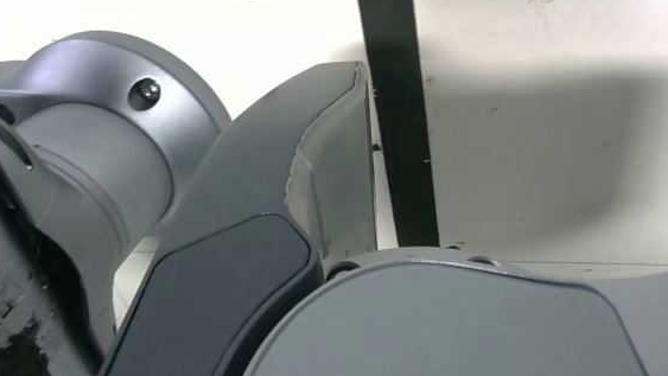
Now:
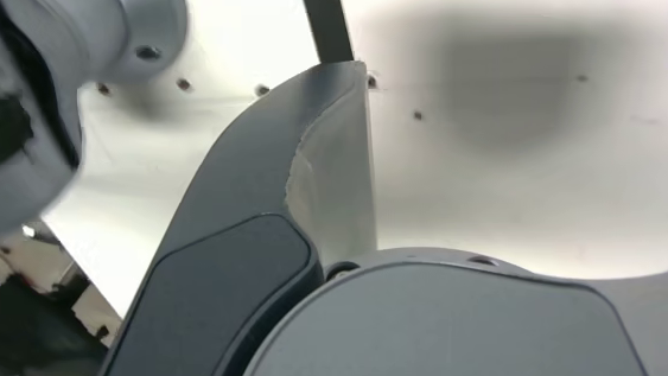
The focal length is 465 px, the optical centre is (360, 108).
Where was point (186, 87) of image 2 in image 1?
hidden
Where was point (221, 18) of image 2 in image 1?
hidden
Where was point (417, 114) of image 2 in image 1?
hidden
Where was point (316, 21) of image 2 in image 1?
[398, 187]
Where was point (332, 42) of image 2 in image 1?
[415, 209]
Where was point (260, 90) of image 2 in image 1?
hidden
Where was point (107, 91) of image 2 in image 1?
hidden
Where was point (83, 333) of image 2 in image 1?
out of view
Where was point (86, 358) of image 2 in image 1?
out of view
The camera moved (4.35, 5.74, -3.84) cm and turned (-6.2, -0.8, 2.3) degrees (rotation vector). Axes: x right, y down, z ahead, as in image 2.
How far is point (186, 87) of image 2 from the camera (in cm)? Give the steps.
Match in image 1: hidden, so can't triangulate
Depth ≈ 28.3 cm
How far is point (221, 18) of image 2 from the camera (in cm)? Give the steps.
Match in image 1: hidden, so can't triangulate
Depth ≈ 25.2 cm
